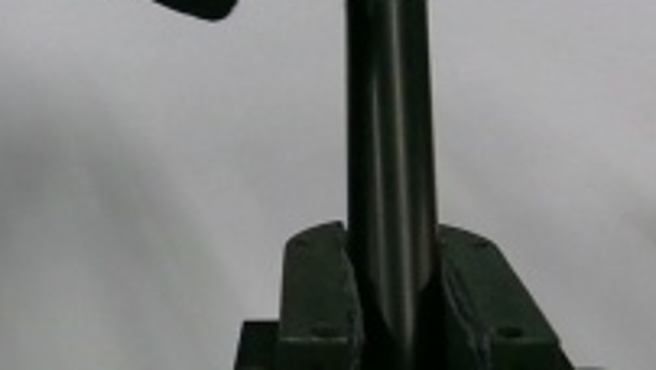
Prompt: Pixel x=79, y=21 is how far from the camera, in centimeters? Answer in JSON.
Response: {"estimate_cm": 36.7}

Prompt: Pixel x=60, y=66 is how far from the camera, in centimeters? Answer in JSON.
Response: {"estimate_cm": 33.7}

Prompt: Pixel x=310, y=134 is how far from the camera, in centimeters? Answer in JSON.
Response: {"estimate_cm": 31.2}

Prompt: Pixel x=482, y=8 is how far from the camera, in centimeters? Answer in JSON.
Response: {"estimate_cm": 40.1}

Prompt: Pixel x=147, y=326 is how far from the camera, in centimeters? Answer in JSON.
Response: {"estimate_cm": 23.5}

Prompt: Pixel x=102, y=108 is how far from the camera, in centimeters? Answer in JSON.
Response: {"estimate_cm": 31.7}

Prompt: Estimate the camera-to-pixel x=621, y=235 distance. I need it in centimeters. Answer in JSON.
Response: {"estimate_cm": 27.9}

